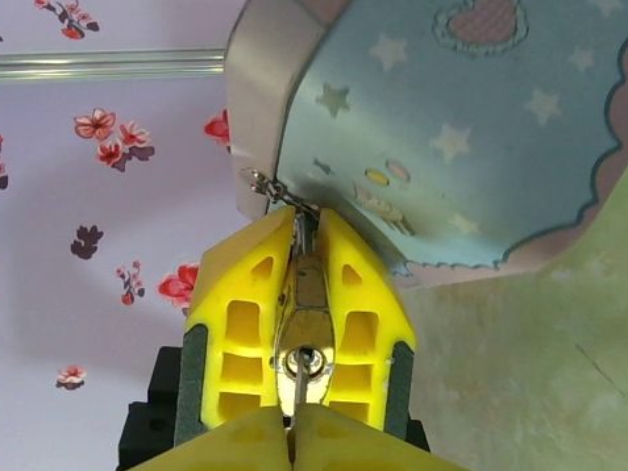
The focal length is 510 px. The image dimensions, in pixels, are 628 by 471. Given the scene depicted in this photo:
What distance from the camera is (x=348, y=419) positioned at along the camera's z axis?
84mm

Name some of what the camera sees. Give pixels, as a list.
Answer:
- tin (475, 86)

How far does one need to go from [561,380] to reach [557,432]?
25 mm

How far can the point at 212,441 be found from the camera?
0.076 meters

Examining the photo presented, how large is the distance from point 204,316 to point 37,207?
804mm

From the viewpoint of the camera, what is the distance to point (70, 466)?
0.739 m

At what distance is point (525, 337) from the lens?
257 millimetres

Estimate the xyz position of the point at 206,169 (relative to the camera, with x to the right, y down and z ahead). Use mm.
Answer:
(-181, -111, 846)

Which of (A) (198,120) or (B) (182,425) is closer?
(B) (182,425)

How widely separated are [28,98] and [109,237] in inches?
11.18

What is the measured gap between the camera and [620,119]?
0.096m

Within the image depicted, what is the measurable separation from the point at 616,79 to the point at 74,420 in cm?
83.7

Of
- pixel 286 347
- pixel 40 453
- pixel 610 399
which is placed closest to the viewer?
pixel 286 347

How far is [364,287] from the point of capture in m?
0.130

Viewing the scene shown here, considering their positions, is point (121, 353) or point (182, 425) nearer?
point (182, 425)

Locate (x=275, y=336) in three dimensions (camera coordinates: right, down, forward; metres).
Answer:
(-0.010, 0.025, 0.128)

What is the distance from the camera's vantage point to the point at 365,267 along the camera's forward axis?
12.9 centimetres

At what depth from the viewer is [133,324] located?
2.585 ft
